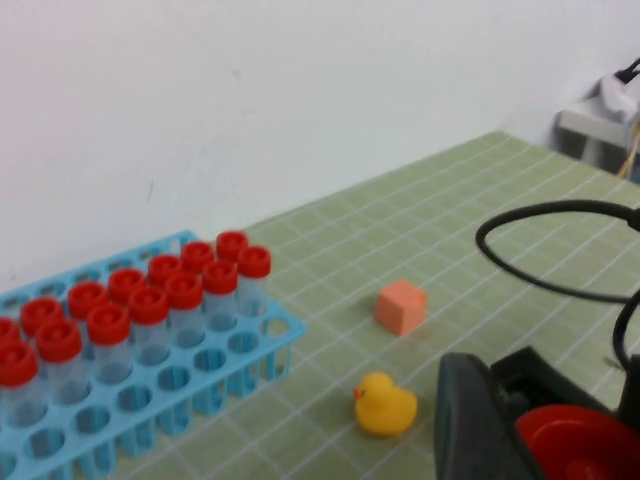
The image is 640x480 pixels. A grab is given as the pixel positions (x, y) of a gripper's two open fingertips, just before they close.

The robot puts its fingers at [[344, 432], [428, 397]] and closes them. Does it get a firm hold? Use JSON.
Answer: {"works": true}

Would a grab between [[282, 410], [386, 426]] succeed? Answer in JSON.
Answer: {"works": false, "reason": "finger_hits_object"}

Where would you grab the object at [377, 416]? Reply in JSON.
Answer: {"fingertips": [[353, 435], [415, 390]]}

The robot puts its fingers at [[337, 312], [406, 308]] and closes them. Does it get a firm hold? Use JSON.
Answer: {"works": false, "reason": "finger_hits_object"}

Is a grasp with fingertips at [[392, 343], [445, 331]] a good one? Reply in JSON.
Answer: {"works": false, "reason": "misses"}

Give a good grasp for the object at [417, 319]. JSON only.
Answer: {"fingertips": [[376, 298], [426, 331]]}

